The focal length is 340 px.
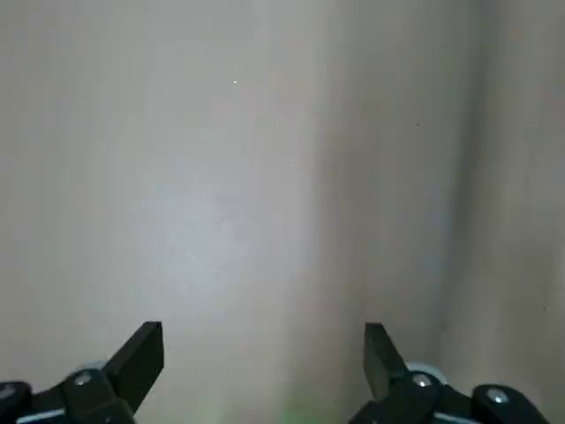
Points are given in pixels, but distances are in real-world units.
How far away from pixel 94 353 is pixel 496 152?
0.858m

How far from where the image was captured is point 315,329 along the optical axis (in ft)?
2.198

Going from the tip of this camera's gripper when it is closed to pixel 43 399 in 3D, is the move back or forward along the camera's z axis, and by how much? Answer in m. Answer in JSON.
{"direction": "back", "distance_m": 0.059}

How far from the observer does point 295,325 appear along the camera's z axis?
0.668 m

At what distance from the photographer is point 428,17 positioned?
58.3cm

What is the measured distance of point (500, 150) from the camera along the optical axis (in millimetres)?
622

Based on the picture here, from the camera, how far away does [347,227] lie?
0.640 metres

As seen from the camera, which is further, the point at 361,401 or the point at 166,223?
the point at 361,401

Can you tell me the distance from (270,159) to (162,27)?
11.25 inches

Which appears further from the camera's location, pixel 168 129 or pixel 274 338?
pixel 274 338

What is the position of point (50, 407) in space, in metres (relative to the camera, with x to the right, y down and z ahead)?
(-0.064, 0.052, 0.093)

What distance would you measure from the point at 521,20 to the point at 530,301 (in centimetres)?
51.8

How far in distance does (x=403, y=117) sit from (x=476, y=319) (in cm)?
42.1

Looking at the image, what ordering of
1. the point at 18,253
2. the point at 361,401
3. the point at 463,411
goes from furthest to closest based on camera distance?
the point at 361,401
the point at 18,253
the point at 463,411

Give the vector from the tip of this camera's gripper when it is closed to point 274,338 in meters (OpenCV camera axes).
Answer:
(-0.011, 0.189, 0.516)

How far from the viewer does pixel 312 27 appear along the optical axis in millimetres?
582

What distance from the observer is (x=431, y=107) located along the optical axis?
608 millimetres

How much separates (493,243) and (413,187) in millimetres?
194

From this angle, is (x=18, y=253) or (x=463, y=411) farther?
(x=18, y=253)

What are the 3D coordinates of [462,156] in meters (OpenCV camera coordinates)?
(0.326, -0.110, 0.623)

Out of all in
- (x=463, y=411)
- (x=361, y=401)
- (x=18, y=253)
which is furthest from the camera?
(x=361, y=401)

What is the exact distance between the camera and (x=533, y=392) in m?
0.702

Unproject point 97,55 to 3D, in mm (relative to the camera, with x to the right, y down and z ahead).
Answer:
(-318, -276, 580)

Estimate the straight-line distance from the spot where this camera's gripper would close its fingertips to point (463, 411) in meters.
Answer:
0.086

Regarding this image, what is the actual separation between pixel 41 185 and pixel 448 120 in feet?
2.431

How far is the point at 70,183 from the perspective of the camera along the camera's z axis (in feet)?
2.011

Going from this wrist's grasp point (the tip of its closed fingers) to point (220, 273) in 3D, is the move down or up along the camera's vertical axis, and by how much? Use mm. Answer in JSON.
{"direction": "down", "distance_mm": 56}
